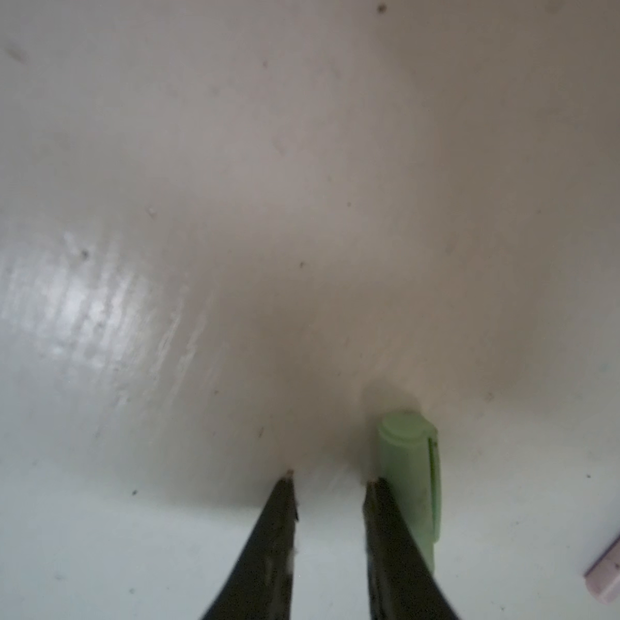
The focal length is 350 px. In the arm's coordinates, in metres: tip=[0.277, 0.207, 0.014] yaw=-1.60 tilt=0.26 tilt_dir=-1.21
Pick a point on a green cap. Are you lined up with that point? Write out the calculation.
Green cap: at (409, 437)
Where the gripper would land: (322, 483)
Gap right in the image ≈ 0.021 m
Gap up in the image ≈ 0.018 m
Image right, in the arm's axes = (cos(yaw), sin(yaw)) = (cos(-1.60), sin(-1.60)) = (-0.029, -1.000)
Image up, in the arm's axes = (-sin(yaw), cos(yaw)) = (1.000, -0.029)
Move = gap right × image right + gap up × image up = 0.021 × (-0.029, -1.000) + 0.018 × (1.000, -0.029) = (0.017, -0.022) m
Goal = tip + move = (0.277, 0.207) + (0.017, -0.022) = (0.294, 0.185) m
Length of the move = √(0.017² + (-0.022)²) = 0.028 m
Lined up (within 0.02 m)? 0.028 ≥ 0.02, so no
